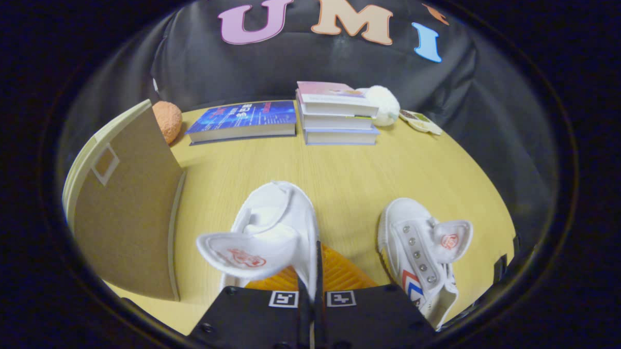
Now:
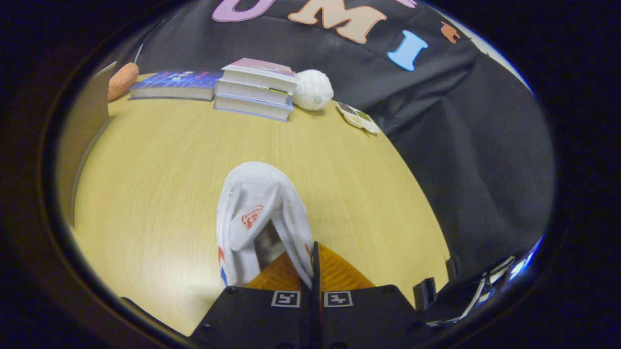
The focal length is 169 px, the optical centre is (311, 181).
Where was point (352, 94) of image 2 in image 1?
[402, 97]
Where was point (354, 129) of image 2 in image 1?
[422, 134]
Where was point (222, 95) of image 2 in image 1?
[312, 129]
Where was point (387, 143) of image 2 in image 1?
[450, 140]
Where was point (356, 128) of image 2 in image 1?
[424, 133]
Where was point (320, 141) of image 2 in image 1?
[409, 157]
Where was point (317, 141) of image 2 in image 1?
[408, 158]
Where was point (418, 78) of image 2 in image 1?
[449, 67]
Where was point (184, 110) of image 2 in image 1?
[273, 149]
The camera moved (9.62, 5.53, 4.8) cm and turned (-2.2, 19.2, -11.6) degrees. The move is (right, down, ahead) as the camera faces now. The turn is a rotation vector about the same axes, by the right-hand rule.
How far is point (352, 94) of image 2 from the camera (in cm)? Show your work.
Match in image 1: (402, 97)
Lens distortion: too large to triangulate
Depth ~ 68.0 cm
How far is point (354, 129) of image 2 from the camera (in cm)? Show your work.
Match in image 1: (422, 134)
Lens distortion: too large to triangulate
Depth ~ 50.9 cm
